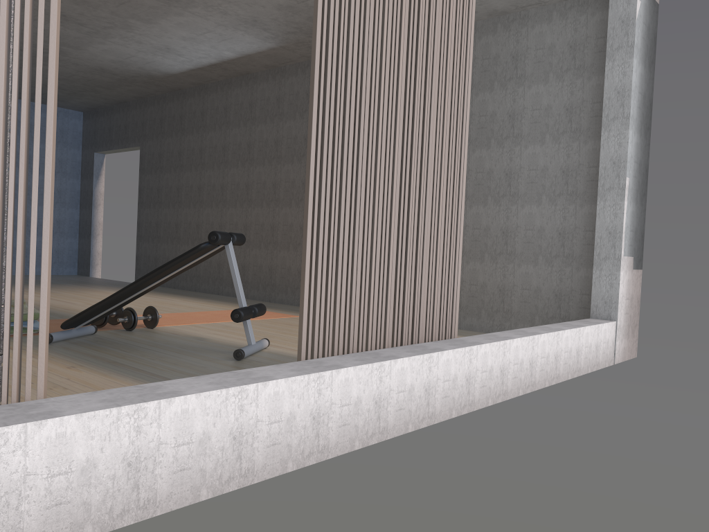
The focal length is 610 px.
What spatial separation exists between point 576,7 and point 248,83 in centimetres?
406

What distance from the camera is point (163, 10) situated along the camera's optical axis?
560 centimetres

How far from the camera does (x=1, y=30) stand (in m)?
1.47

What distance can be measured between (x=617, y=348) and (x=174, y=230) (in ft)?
20.3

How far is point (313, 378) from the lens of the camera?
205 cm

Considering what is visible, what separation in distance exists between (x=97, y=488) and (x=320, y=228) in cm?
119

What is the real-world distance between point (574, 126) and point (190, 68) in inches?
185

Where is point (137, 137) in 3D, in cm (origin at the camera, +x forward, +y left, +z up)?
(926, 327, 194)

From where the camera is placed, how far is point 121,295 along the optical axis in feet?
12.4

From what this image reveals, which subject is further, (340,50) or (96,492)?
(340,50)

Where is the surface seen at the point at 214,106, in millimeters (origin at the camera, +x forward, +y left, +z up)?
(8005, 1819, 2081)

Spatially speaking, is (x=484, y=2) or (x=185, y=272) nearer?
(x=484, y=2)

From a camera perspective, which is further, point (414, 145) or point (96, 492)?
point (414, 145)

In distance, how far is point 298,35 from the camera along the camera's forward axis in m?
6.09

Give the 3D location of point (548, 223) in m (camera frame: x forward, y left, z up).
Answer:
(5.03, -1.59, 0.35)

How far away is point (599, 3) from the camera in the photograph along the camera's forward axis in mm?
4781

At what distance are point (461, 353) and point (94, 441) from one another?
1.70m

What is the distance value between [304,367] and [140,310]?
13.4 feet

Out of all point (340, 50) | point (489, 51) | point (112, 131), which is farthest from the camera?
point (112, 131)

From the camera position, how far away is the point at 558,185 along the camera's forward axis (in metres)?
4.98

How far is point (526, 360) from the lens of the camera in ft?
10.8

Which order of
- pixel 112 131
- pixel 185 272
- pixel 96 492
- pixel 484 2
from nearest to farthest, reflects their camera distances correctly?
pixel 96 492
pixel 484 2
pixel 185 272
pixel 112 131

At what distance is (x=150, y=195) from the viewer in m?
9.00
